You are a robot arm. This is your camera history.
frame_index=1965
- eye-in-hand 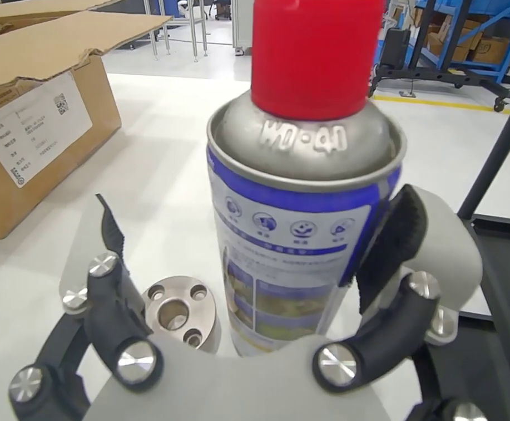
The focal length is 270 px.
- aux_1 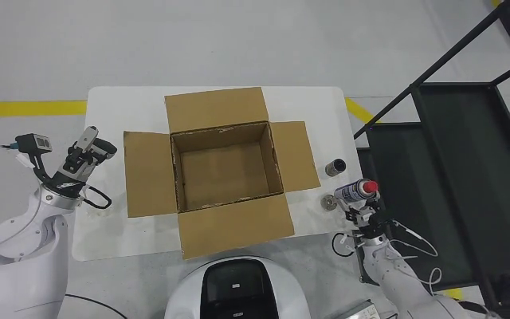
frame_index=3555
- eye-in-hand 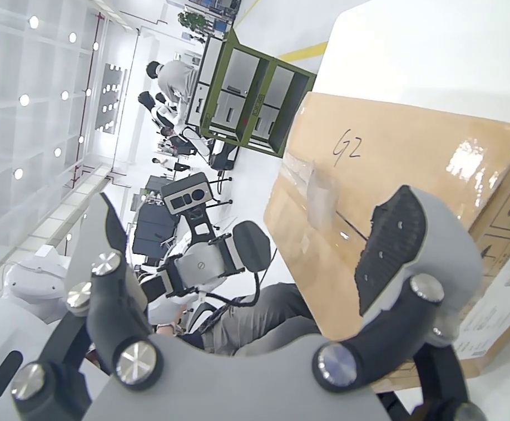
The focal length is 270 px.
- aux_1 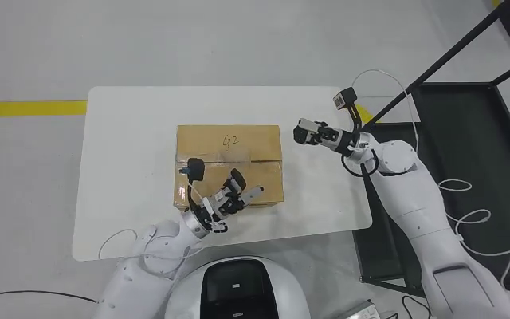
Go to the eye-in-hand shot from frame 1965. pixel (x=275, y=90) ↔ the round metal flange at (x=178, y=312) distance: 16.5 centimetres
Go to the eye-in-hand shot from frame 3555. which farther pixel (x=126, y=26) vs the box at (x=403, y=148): pixel (x=126, y=26)
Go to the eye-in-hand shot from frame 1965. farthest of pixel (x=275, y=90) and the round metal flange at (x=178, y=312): the round metal flange at (x=178, y=312)
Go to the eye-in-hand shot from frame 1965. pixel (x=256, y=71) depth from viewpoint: 7.0 centimetres
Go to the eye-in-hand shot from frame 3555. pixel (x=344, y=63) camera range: 61.0 centimetres
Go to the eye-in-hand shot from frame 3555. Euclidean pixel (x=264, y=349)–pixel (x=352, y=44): 99.5 centimetres
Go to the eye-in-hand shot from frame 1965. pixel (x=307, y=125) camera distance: 7.1 centimetres
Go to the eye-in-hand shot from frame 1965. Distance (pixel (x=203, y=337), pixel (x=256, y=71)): 15.3 centimetres
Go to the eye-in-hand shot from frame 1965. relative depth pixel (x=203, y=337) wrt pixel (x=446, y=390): 10.2 centimetres
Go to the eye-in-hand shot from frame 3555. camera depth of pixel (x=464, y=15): 33.2 centimetres
